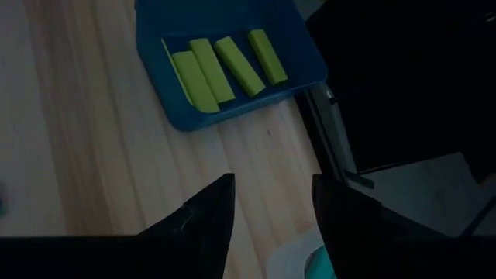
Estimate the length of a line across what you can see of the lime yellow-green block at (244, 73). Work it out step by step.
Real size ~ 7.5 cm
Edges: (220, 40), (258, 92)
Size in the image = sqrt((258 - 220)**2 + (92 - 40)**2) = 64 px
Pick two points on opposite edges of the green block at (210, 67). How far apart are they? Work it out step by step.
Real size ~ 7.4 cm
Edges: (197, 39), (226, 100)
Size in the image = sqrt((226 - 197)**2 + (100 - 39)**2) = 68 px
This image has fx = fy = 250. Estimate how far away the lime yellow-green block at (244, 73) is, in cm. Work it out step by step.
Distance from the camera = focal length * real size / size in the image = 250 * 7.5 / 64 = 29.3 cm
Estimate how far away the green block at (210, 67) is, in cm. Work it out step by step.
Distance from the camera = focal length * real size / size in the image = 250 * 7.4 / 68 = 27.2 cm
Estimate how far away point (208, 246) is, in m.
0.065
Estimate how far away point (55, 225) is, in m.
0.181
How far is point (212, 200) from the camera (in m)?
0.077
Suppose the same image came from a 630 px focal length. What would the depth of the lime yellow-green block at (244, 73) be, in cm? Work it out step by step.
Distance from the camera = focal length * real size / size in the image = 630 * 7.5 / 64 = 73.8 cm
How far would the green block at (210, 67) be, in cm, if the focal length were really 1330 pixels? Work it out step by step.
Distance from the camera = focal length * real size / size in the image = 1330 * 7.4 / 68 = 144.7 cm
